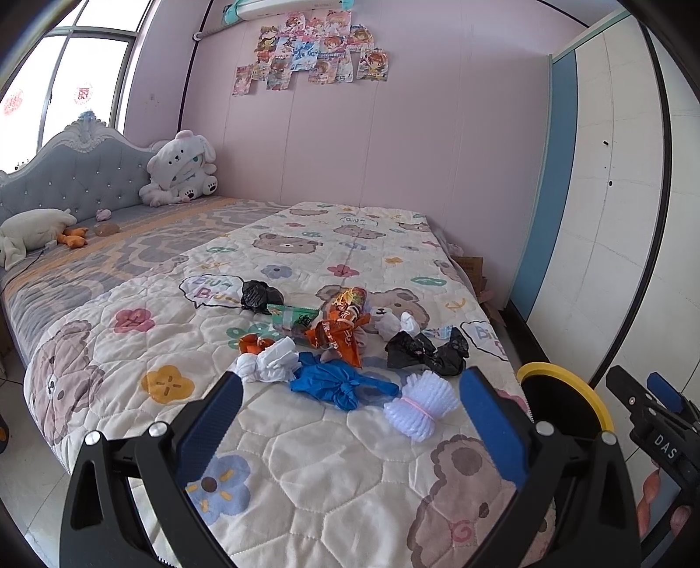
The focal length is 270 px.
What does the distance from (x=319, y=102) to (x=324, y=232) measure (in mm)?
1173

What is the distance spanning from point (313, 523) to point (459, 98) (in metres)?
2.031

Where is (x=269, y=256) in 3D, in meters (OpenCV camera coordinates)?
(-0.232, -0.117, 0.747)

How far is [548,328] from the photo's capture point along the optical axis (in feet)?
3.800

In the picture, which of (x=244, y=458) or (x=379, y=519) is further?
(x=244, y=458)

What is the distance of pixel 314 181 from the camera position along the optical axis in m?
1.788

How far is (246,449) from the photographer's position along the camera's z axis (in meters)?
0.215

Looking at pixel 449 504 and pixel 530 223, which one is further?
pixel 530 223

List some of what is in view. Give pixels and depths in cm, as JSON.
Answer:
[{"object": "trash", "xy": [333, 337], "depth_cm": 34.6}, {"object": "bear-print quilt", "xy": [306, 459], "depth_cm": 21.8}]

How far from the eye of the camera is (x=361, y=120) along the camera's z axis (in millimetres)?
1531

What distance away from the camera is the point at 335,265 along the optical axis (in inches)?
29.50

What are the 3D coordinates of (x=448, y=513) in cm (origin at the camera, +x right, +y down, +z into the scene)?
(8.9, 19.6, 17.2)

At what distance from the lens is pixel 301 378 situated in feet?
1.013

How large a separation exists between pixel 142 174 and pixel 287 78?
4.297 ft

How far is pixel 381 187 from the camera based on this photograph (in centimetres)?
170.5

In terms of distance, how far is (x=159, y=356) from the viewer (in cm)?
30.0

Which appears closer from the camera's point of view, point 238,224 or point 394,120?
point 238,224

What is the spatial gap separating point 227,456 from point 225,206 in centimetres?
174.5
